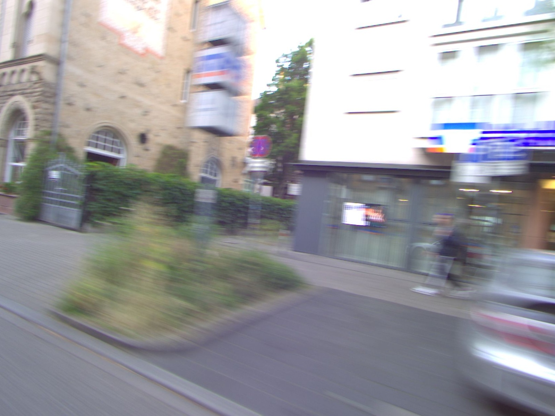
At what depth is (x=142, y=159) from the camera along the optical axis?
1546 cm

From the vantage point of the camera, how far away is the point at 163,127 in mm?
16301

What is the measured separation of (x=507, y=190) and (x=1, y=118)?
17354mm

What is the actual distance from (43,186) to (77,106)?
3.19 metres

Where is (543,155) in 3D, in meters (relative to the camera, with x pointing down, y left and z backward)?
(-1.29, -6.78, -8.67)

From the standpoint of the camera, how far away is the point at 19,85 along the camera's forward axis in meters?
12.6

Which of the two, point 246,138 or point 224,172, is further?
point 246,138

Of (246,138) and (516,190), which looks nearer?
(516,190)

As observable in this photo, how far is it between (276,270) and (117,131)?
11143 millimetres

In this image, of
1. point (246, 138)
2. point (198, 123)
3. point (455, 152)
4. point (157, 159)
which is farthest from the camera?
point (246, 138)

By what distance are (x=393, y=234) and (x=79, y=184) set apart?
9.76 metres

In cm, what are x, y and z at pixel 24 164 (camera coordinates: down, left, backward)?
(-163, 981, -1346)

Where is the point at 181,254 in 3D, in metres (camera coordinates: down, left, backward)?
(0.80, 1.70, -6.05)

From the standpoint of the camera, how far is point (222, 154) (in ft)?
63.6

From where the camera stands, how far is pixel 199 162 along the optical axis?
17.8 meters

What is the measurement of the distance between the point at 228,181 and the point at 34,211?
10.2 metres

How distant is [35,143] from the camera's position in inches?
459

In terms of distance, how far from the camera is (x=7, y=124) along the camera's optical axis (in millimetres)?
13169

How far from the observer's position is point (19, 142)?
525 inches

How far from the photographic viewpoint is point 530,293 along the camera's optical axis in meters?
2.66

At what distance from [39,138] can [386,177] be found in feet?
38.5

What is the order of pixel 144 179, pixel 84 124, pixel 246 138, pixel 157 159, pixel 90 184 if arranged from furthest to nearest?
pixel 246 138 > pixel 157 159 > pixel 84 124 > pixel 144 179 > pixel 90 184

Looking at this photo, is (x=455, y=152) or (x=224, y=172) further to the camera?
(x=224, y=172)
